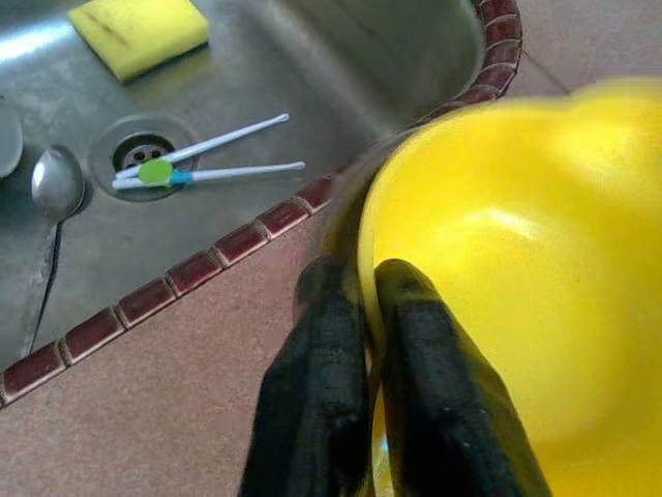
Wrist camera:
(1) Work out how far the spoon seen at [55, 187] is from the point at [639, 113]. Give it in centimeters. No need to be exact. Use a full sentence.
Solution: The distance of the spoon seen at [55, 187] from the point at [639, 113] is about 36 cm.
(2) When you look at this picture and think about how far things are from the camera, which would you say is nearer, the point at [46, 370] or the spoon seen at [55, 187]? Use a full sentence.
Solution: Looking at the point at [46, 370] and the spoon seen at [55, 187], what sits nearer the lens is the point at [46, 370].
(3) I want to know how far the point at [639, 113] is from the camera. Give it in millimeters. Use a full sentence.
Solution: The point at [639, 113] has a depth from the camera of 136 mm.
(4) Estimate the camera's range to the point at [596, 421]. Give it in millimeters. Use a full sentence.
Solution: From the viewpoint of this photo, the point at [596, 421] is 134 mm away.
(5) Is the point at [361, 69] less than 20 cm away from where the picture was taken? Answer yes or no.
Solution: No.
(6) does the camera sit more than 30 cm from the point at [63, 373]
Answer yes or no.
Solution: No.
